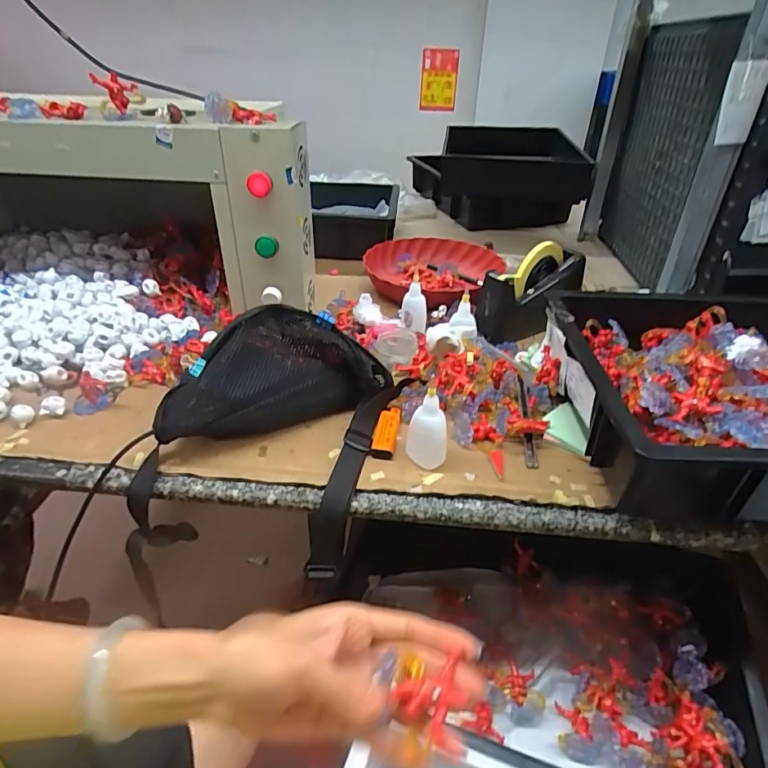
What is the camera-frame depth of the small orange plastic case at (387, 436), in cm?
54.2
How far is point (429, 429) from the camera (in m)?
0.47
